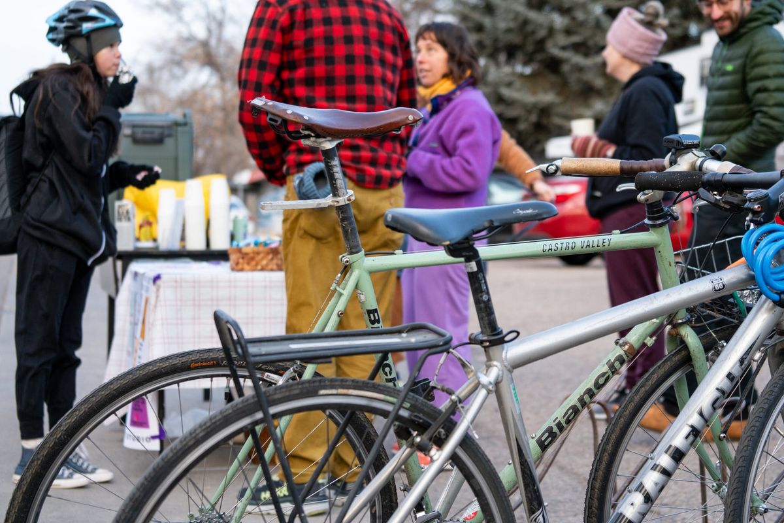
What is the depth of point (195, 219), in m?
5.102
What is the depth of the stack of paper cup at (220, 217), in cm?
512.5
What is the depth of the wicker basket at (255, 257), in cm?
442.2
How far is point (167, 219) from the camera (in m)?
5.113
